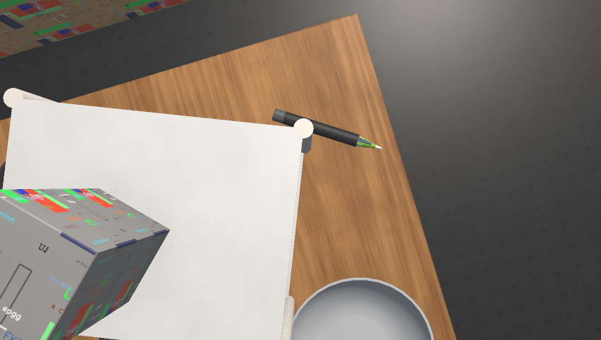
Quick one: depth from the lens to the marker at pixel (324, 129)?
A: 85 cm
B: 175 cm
A
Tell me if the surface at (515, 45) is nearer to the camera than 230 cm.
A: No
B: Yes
B
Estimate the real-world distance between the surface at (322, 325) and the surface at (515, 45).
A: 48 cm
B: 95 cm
B
